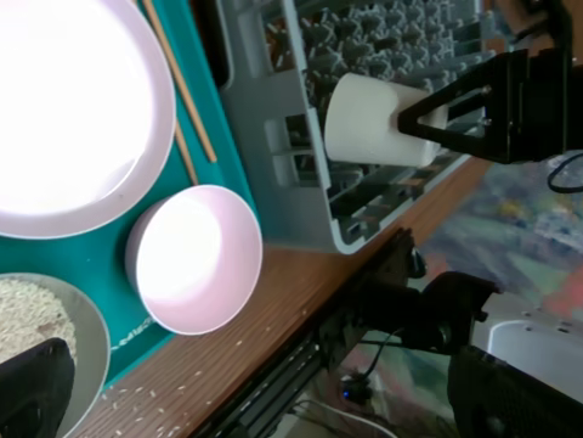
Q: What lateral direction in this image must the small white cup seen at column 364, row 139 travel to become aligned with the gripper?
A: left
Q: In the picture, would the small white cup be moved right or left to get to the pink bowl seen at column 194, row 248?
A: left
Q: The pink bowl seen at column 194, row 248 remains still. In the picture, must the small white cup travel down or up to get to it?
A: down
Q: Is 4 inches of forward travel enough to carry the fingertips beyond the point where they line up with the small white cup? True or false?
A: false
Q: Would a 14 inches advance along the gripper axis leave the fingertips short of the level of the pink bowl seen at column 194, row 248? True or false?
A: false
